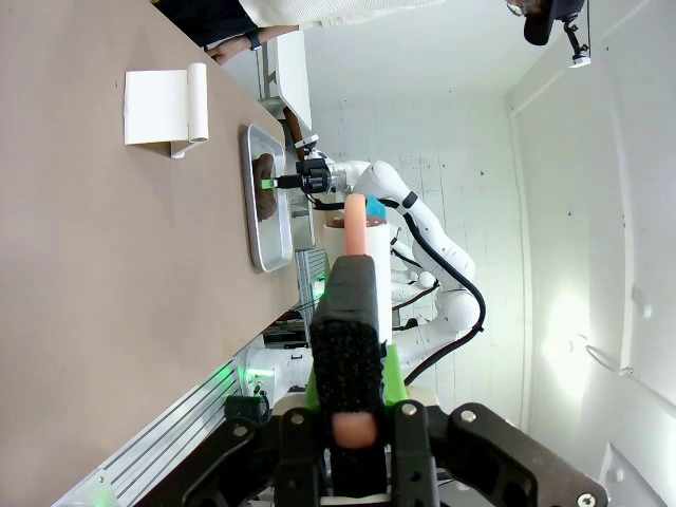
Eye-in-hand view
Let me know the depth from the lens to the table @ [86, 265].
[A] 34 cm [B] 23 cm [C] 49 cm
[A] 34 cm
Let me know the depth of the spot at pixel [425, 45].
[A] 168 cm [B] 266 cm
[B] 266 cm
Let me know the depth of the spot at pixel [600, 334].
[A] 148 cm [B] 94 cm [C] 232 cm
[C] 232 cm
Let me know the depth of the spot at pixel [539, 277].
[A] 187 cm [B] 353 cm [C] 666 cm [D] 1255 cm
[B] 353 cm
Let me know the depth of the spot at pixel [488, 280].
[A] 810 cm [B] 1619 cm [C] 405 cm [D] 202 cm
[C] 405 cm
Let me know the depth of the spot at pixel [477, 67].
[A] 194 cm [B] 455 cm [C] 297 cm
[C] 297 cm
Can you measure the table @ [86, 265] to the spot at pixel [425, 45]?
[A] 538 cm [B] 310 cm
[B] 310 cm
